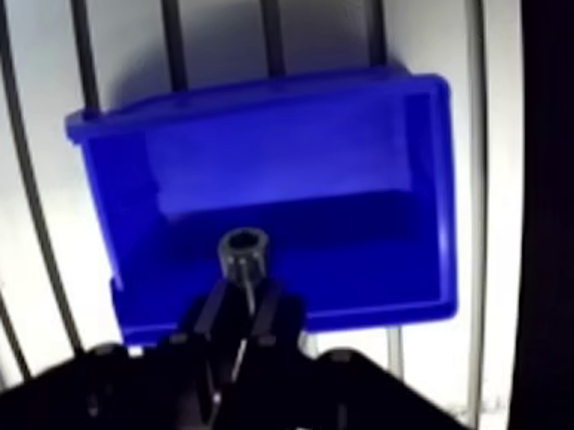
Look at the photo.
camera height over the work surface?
28.3 centimetres
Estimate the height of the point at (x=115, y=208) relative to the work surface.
3.2 centimetres
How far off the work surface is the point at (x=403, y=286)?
6.0 centimetres
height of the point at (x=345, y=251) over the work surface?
2.9 centimetres
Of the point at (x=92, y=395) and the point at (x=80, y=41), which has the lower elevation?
the point at (x=80, y=41)
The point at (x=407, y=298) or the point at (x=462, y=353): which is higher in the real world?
the point at (x=407, y=298)
